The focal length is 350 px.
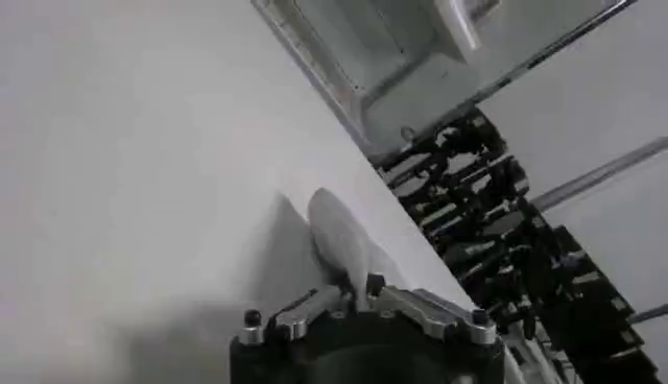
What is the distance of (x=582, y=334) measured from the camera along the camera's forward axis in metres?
1.500

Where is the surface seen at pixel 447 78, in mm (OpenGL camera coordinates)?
(309, 325, -946)

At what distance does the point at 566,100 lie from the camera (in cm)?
152.7

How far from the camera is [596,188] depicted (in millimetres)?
1778

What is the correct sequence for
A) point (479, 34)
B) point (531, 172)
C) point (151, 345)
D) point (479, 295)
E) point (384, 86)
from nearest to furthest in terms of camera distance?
point (151, 345)
point (479, 34)
point (384, 86)
point (479, 295)
point (531, 172)

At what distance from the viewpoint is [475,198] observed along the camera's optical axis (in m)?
1.269

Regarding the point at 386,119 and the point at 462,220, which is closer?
the point at 386,119

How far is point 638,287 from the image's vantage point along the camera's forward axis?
7.078 feet

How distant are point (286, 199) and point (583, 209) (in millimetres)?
2094

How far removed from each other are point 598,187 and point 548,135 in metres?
0.463

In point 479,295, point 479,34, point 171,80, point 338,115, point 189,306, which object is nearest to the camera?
point 189,306

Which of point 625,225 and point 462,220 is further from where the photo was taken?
point 625,225

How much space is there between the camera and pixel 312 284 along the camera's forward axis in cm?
24.8

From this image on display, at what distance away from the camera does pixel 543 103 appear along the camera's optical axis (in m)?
1.532

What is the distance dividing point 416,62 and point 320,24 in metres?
0.352

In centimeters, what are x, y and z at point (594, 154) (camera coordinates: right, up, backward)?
(127.3, 20.4, -167.5)

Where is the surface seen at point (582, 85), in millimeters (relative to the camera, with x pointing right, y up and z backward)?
(1083, 487, -1491)

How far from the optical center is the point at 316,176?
36.0cm

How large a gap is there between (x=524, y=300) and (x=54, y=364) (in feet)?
5.517

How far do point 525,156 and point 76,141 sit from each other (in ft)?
6.083

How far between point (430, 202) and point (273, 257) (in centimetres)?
107.8

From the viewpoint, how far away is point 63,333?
0.111 m

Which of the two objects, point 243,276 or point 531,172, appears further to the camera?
point 531,172
